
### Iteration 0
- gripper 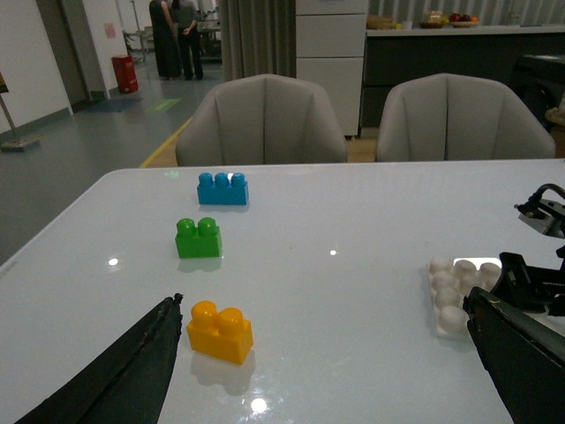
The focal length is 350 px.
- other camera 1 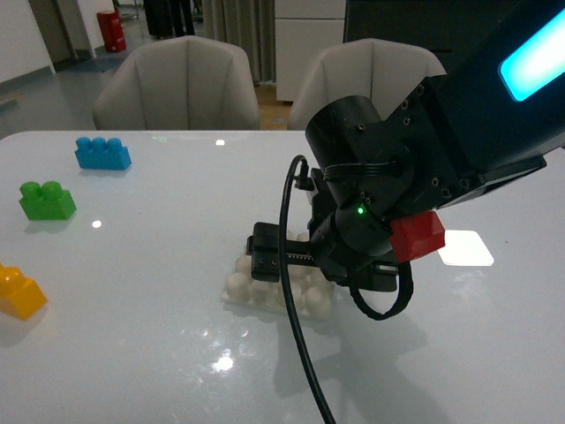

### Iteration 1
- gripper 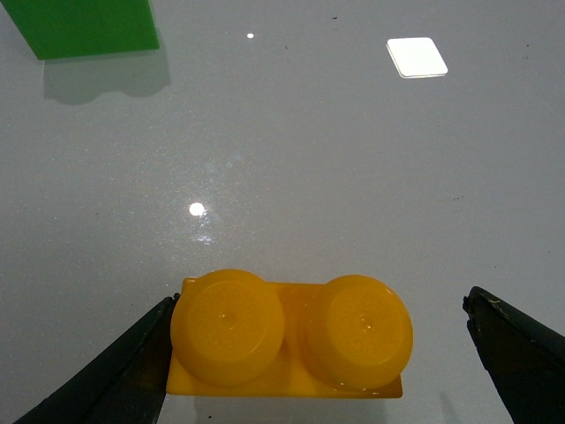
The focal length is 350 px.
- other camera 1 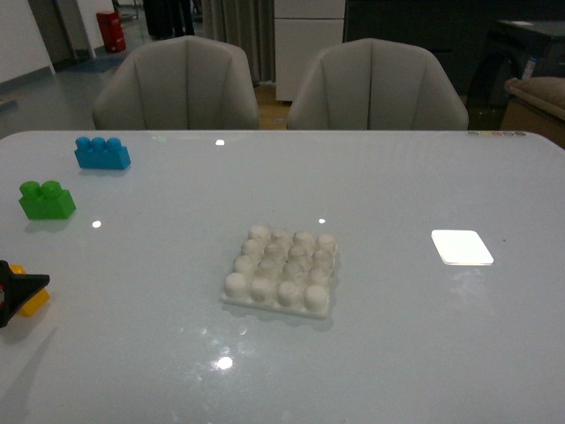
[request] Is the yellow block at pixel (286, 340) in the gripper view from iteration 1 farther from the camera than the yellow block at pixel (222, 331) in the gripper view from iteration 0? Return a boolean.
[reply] False

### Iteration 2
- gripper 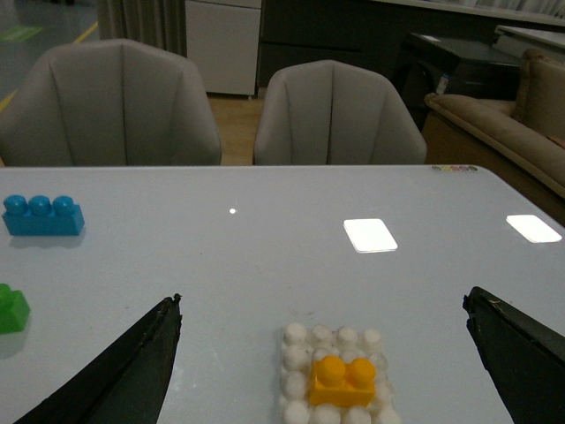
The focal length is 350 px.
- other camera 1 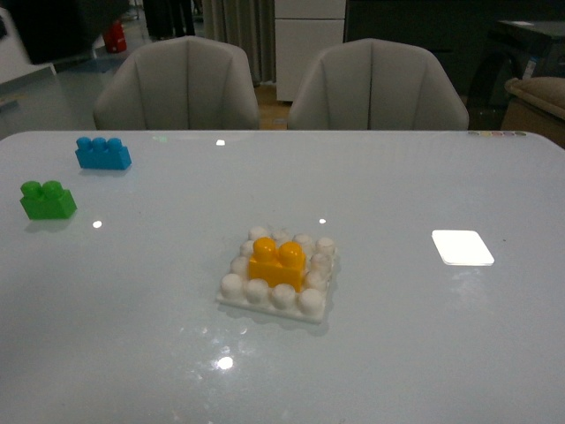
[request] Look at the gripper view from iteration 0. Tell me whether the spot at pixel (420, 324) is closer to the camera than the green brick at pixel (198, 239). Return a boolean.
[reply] True
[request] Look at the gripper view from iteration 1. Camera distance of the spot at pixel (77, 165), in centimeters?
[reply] 16.4
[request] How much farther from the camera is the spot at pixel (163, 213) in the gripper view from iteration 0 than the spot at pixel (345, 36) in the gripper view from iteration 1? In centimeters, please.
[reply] 45.6
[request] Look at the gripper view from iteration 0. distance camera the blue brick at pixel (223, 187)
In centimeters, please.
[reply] 68.0
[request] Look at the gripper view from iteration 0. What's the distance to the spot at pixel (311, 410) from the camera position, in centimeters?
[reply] 33.3
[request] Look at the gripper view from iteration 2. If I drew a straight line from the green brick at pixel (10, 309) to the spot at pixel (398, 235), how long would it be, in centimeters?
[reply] 58.8
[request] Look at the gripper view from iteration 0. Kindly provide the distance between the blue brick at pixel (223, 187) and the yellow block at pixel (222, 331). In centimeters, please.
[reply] 36.3
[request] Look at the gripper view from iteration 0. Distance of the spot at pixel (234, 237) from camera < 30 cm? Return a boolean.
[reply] False
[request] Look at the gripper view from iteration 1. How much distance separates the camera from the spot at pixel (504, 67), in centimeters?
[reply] 22.9
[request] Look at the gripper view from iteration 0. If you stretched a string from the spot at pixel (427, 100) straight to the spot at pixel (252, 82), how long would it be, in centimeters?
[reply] 51.8
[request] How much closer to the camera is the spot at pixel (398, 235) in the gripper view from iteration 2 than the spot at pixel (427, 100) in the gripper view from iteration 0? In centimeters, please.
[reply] 36.3
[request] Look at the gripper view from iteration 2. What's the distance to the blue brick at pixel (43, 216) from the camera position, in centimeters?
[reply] 51.1
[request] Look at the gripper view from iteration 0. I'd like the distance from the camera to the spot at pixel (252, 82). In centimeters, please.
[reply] 104.7
